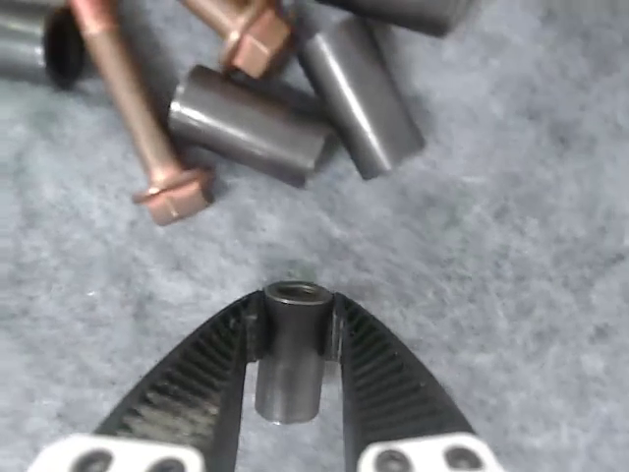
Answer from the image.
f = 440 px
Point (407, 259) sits 124 millimeters from the camera.
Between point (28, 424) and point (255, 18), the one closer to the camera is point (255, 18).
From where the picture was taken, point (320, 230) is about 122 millimeters away.
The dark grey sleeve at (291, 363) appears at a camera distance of 114 millimeters.
